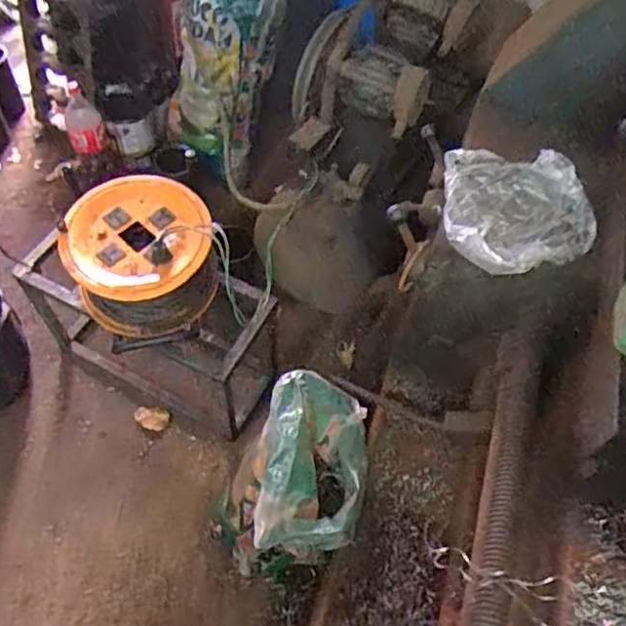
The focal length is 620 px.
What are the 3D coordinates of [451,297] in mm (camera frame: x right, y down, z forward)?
(216, -24, 961)

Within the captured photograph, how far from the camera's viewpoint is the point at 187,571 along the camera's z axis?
1.301 meters

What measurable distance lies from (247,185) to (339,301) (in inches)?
16.37

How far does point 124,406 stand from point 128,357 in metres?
0.139

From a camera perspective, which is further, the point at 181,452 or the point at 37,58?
the point at 37,58

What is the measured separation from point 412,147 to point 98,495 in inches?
40.63

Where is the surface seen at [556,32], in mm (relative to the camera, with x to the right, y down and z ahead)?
(369, -425, 937)

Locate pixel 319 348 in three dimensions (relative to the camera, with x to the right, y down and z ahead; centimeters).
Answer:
(1.7, 9.2, 159.7)

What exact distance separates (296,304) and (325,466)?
51.4 centimetres

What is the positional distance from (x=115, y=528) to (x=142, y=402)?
11.30 inches

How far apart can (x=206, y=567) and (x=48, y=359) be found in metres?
0.621

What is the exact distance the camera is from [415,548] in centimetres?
101.2

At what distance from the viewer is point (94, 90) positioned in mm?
1820

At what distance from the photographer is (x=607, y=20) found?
0.895 m

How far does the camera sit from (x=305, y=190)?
51.27 inches

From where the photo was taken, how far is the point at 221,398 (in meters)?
1.490

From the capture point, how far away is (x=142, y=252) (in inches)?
44.62

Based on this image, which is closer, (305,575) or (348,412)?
(348,412)

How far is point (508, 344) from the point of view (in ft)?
3.011

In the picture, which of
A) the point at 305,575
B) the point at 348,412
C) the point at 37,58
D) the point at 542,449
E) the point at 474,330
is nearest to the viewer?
the point at 542,449

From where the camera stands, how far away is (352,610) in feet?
3.150

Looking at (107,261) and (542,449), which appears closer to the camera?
(542,449)

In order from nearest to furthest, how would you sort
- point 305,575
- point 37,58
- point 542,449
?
point 542,449
point 305,575
point 37,58
